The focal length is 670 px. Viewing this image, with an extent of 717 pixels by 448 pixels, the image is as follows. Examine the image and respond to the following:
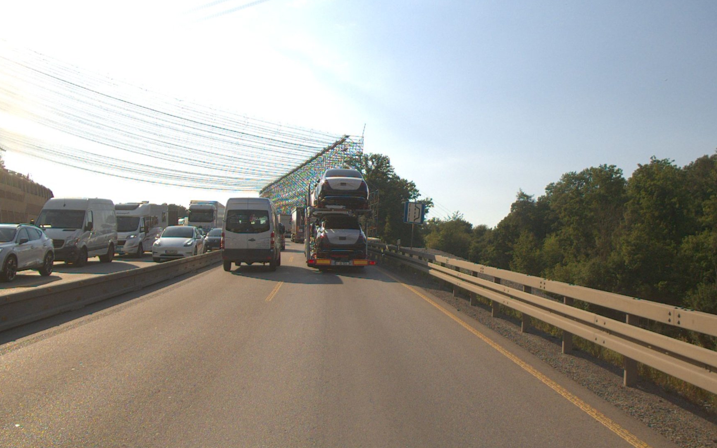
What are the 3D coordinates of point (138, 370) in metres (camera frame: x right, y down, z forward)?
(-2.38, 1.51, 7.17)

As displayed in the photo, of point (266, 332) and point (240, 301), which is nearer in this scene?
point (266, 332)

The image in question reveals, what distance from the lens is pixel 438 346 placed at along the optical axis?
361 inches

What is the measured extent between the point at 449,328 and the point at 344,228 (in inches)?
548

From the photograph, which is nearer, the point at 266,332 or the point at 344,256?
the point at 266,332

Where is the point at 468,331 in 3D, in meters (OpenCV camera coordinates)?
(1.75, 1.62, 10.57)

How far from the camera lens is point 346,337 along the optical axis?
9737mm

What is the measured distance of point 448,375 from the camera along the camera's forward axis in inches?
287

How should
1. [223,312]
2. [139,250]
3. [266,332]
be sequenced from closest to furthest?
1. [266,332]
2. [223,312]
3. [139,250]

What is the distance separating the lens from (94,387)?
21.2 feet

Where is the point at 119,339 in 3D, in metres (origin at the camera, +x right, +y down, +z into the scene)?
(-3.35, 1.54, 9.31)

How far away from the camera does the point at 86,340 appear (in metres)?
9.18

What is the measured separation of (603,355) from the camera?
934cm

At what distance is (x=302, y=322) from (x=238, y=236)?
12.9 meters

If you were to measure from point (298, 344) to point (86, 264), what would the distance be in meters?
20.0

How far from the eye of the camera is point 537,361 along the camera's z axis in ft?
26.8

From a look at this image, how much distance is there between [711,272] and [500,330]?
76.8 metres

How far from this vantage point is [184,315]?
11.7 metres

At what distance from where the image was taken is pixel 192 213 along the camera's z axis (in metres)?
64.2

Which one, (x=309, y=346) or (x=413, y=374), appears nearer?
(x=413, y=374)

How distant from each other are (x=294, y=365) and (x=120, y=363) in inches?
78.6

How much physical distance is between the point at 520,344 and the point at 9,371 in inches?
254

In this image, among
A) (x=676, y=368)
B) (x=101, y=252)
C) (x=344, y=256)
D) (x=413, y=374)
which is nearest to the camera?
(x=676, y=368)
